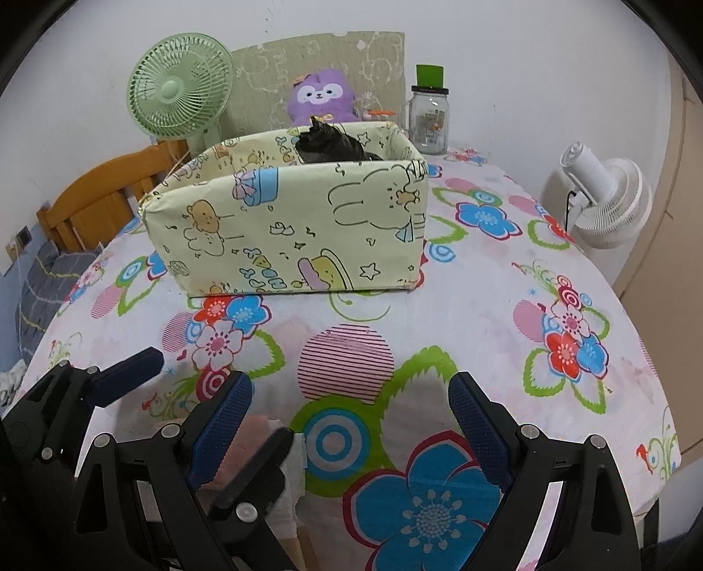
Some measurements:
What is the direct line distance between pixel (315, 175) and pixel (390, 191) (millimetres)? 42mm
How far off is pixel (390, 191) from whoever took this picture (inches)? 5.5in
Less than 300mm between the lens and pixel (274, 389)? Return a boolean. true
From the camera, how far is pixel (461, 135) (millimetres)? 536mm
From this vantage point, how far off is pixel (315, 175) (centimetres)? 13.2cm
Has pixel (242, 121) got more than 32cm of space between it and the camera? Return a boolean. true
